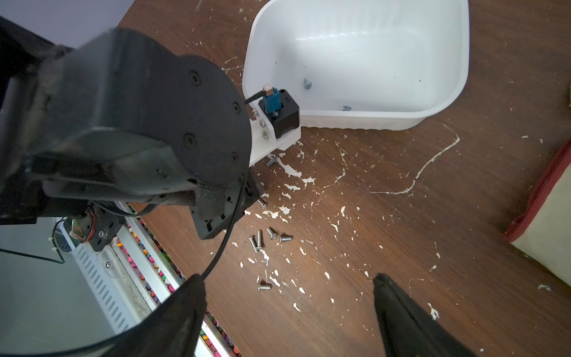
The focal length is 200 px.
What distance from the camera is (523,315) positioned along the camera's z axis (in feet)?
0.659

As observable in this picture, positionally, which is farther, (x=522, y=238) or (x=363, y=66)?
(x=363, y=66)

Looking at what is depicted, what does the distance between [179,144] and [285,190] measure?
0.716ft

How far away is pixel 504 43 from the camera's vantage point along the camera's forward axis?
0.807 feet

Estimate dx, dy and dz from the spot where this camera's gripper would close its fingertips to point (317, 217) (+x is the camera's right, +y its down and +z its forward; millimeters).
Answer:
(40, 5, 174)

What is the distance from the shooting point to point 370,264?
244 mm

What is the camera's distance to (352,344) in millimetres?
235

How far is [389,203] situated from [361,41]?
0.717 feet

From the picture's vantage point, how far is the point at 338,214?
0.862 ft

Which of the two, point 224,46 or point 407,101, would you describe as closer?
point 407,101

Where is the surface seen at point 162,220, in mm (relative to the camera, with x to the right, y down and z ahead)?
(-207, 73, 332)

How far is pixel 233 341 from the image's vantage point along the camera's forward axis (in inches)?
10.62

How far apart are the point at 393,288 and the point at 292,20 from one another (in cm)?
33.1

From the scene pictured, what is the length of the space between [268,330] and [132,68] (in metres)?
0.298

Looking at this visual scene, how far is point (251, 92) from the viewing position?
0.849ft

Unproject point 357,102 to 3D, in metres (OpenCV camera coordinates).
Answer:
(0.098, -0.092, 0.279)

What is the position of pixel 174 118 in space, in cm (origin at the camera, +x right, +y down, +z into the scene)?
(-4.1, -1.9, 7.4)

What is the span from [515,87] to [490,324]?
0.817 feet

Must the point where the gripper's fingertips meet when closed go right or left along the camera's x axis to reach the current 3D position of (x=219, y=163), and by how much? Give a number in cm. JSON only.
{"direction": "left", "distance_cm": 3.2}

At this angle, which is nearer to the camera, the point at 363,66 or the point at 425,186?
the point at 425,186

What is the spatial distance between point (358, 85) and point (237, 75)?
20.0 centimetres

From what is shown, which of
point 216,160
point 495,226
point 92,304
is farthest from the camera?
point 92,304

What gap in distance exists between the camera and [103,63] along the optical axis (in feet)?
0.204

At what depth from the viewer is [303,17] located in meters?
0.290

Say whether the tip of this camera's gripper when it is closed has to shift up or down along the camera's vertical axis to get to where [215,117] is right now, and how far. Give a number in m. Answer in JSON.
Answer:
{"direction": "up", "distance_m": 0.075}

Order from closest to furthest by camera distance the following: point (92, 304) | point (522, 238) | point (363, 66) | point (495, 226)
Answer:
1. point (522, 238)
2. point (495, 226)
3. point (363, 66)
4. point (92, 304)

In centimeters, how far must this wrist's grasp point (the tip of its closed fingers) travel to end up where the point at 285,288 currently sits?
19.2
